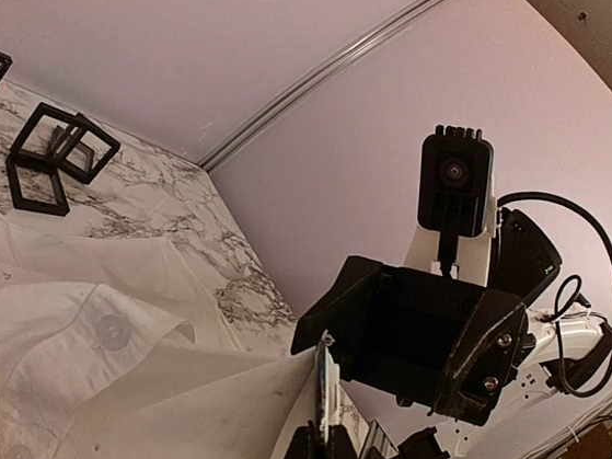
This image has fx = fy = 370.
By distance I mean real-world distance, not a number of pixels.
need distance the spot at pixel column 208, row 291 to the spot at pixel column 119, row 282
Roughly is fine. 0.17 m.
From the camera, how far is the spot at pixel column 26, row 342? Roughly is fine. 0.20 m.
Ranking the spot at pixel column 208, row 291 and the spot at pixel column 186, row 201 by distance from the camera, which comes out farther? The spot at pixel column 186, row 201.
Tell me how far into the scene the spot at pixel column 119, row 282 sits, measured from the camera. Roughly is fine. 0.37 m.
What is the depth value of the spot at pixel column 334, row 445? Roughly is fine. 0.08 m.
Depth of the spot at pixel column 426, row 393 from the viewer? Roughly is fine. 0.17 m.
